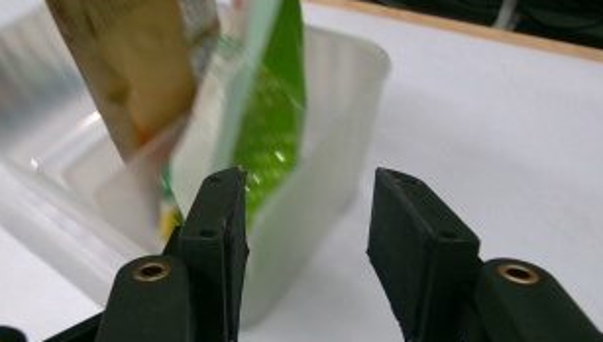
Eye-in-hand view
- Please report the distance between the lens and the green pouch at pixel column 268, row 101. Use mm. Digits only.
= 164
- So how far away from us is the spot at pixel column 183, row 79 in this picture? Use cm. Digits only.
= 22.9
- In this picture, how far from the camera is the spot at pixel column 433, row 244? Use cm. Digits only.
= 7.5
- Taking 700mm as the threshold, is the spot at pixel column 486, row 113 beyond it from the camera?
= No
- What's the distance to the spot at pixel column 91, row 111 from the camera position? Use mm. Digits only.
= 344
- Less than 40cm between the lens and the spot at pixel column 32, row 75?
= Yes
